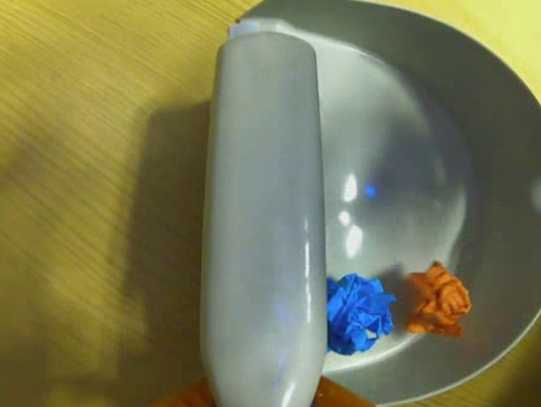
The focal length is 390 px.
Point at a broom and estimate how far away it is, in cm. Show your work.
Location: (265, 221)
Edge pixels: (201, 332), (325, 332)
Size in pixels = 325 - 201 = 124 px
Real size ≈ 3.6 cm
Distance from the camera = focal length × real size / size in pixels = 390 × 3.6 / 124 = 11.3 cm
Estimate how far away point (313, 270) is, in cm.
11.1
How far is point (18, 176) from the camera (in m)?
0.162
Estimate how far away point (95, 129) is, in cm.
17.4
